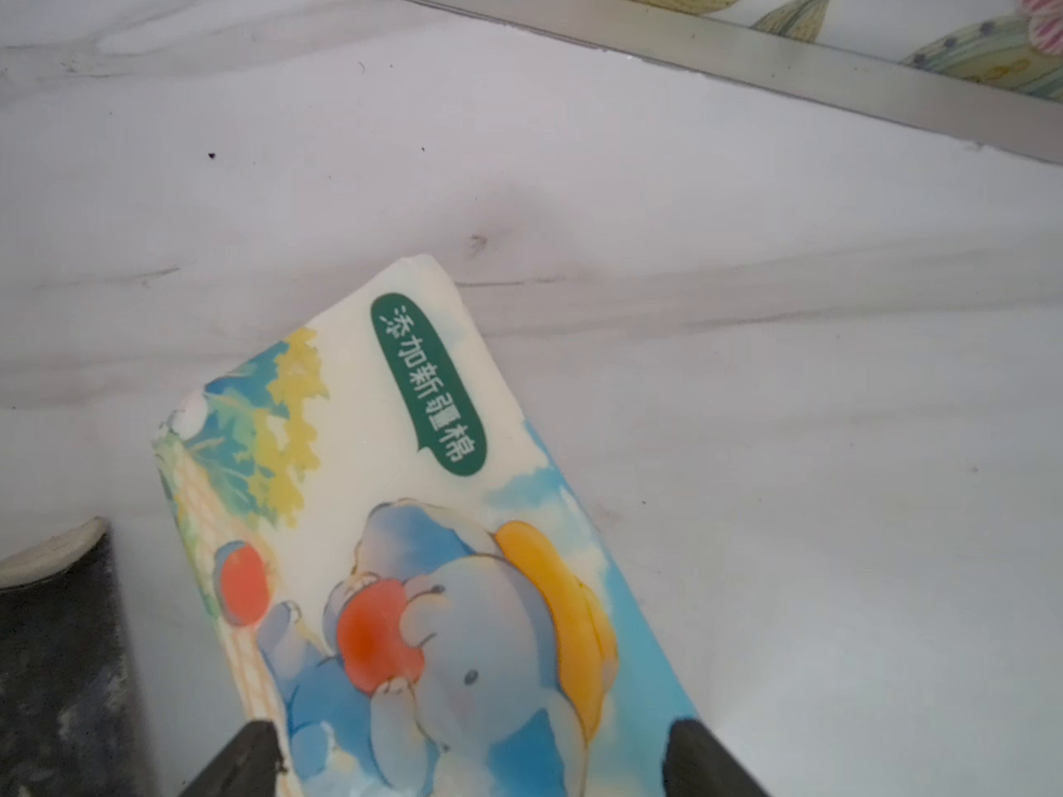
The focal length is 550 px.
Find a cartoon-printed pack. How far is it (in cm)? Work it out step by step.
Position in the image: (441, 649)
Endpoints: (243, 699), (611, 557)
Span in the image = sqrt((611 - 243)**2 + (699 - 557)**2) = 394 px
True span ~ 8.4 cm
Depth = focal length * true span / span in the image = 550 * 8.4 / 394 = 11.7 cm
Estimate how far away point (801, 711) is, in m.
0.152
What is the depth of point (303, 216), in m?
0.199
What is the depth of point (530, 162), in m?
0.187
